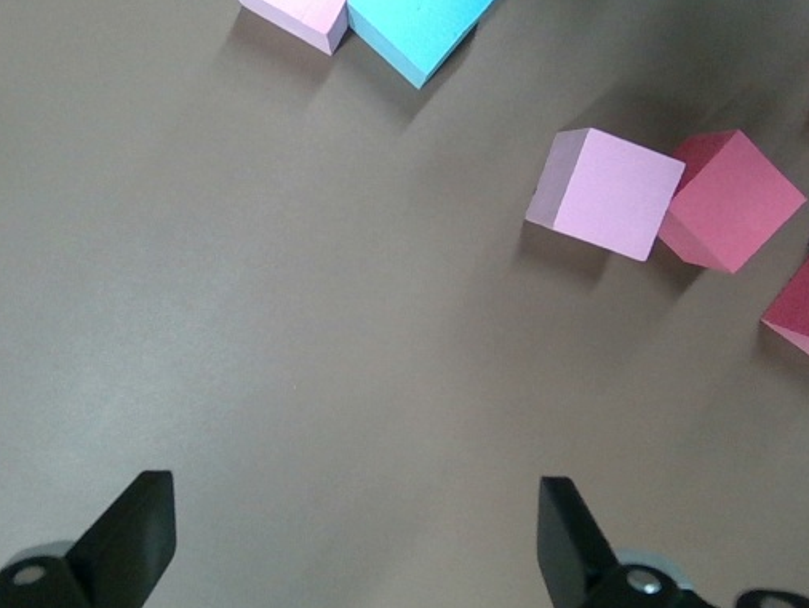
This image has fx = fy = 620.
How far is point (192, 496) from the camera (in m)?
0.435
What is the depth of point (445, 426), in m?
0.432
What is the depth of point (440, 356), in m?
0.424
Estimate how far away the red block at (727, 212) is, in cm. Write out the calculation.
Actual size: about 6.1 cm
Edges: (685, 170), (760, 245)
Apparent size = sqrt((760 - 685)^2 + (245 - 170)^2) = 106 px
Depth = focal length * actual size / apparent size = 620 * 6.1 / 106 = 35.7 cm
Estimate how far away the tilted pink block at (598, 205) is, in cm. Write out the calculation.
Actual size: about 6.0 cm
Edges: (585, 242), (624, 140)
Apparent size = sqrt((624 - 585)^2 + (242 - 140)^2) = 109 px
Depth = focal length * actual size / apparent size = 620 * 6.0 / 109 = 34.1 cm
